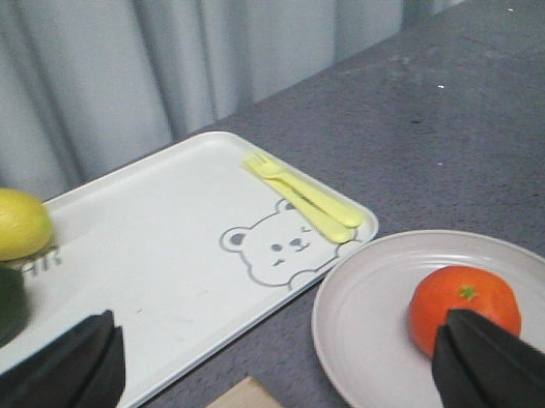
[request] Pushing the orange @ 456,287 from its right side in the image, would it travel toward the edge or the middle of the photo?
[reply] the middle
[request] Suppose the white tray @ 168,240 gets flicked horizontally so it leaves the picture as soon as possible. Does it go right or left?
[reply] left
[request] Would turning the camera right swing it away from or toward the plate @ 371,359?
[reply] toward
